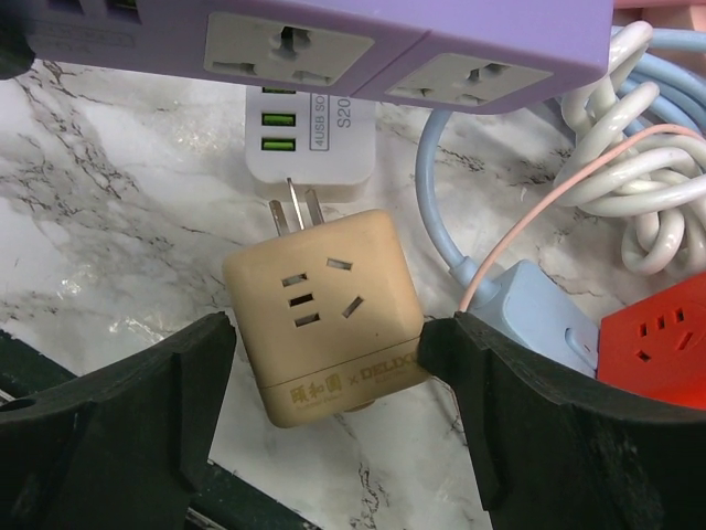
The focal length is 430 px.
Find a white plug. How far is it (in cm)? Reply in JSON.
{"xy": [307, 138], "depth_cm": 16.0}
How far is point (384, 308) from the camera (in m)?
0.13
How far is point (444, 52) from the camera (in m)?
0.10
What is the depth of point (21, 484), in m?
0.06
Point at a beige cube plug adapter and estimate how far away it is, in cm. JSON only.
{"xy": [329, 317], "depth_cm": 13.0}
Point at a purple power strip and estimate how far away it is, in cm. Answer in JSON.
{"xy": [467, 55], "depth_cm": 9.6}
